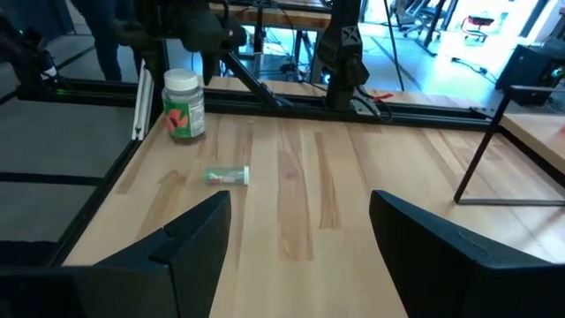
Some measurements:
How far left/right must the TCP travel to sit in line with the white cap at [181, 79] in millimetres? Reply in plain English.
161 millimetres to the left, more or less.
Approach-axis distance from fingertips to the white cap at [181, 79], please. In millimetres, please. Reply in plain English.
Something like 348 millimetres.
